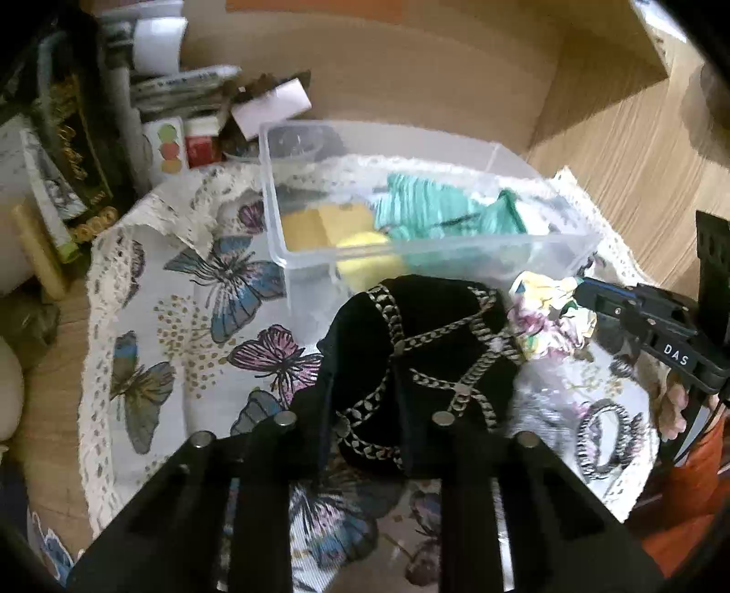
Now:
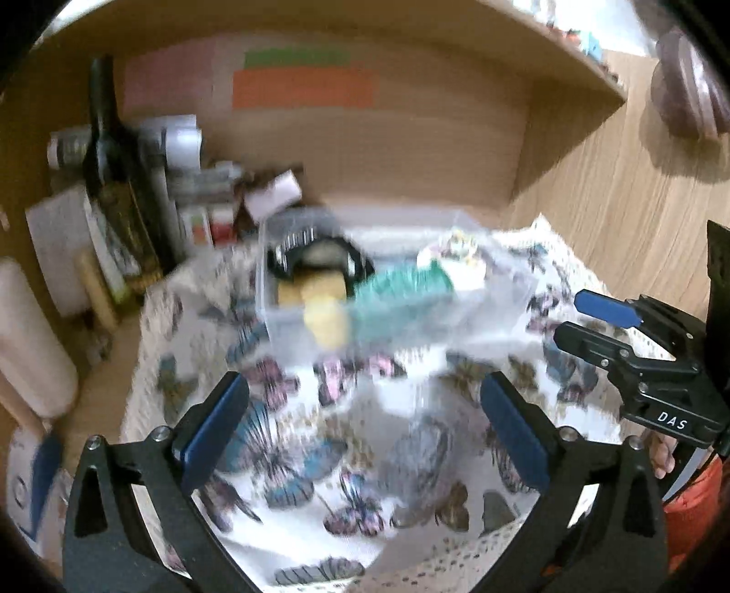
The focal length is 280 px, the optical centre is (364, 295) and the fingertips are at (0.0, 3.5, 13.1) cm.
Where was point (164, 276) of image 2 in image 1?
[119, 217]
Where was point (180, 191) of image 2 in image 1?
[149, 94]
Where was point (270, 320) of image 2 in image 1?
[286, 263]
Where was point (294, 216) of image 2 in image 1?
[306, 125]
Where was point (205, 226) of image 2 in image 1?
[179, 142]
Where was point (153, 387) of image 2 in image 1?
[105, 384]
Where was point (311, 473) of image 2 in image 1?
[371, 507]
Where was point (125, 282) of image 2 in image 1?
[69, 232]
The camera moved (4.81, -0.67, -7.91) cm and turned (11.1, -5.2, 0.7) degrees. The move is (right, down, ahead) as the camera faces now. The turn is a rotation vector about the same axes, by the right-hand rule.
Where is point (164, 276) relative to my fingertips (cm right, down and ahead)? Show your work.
Match in image 1: (119, 217)
Lens distortion: too large to triangulate
Depth by eye: about 23.4 cm
Right of the camera: about -20.7 cm
Down from the camera: about -2.0 cm
From the fingertips = (right, down, depth) - fingertips = (-20.7, -2.0, 23.4) - (0.0, 3.5, 13.1) = (-20.7, -5.5, 10.3) cm
Is that point where the fingertips would close? no
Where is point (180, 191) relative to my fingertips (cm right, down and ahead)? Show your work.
Match in image 1: (149, 94)
Lens distortion: too large to triangulate
Depth by eye: about 23.6 cm
Right of the camera: about -19.6 cm
Down from the camera: about -11.1 cm
From the fingertips = (right, down, depth) - fingertips = (-19.6, -11.1, 23.6) - (0.0, 3.5, 13.1) = (-19.6, -14.6, 10.5) cm
Is that point where the fingertips would close? no
